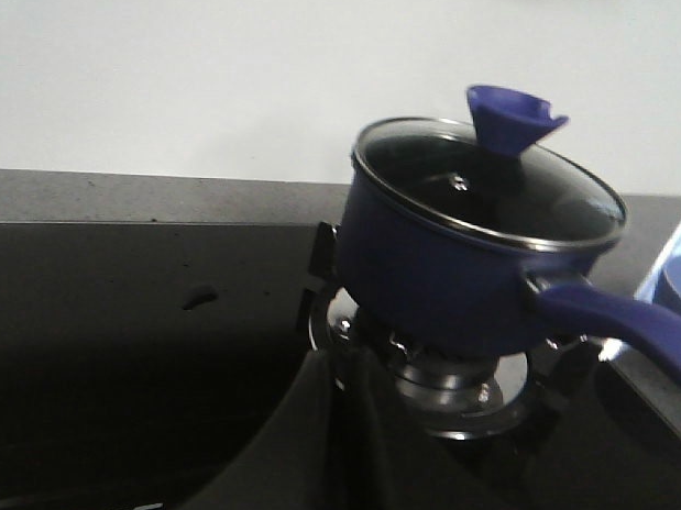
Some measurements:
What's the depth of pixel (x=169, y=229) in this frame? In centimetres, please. 47.5 centimetres.
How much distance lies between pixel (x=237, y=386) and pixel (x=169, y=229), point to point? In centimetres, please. Close to 18.3 centimetres.
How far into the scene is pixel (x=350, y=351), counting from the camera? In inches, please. Estimated at 15.0 inches.
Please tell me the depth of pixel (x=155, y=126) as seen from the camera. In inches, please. It's about 20.6 inches away.
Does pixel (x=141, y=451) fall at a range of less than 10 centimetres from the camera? No.
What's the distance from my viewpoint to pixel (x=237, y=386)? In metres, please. 0.352 metres from the camera.
